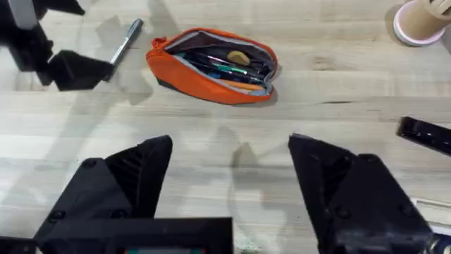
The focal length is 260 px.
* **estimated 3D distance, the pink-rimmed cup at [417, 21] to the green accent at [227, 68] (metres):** 0.310
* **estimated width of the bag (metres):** 0.116
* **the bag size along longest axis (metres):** 0.212
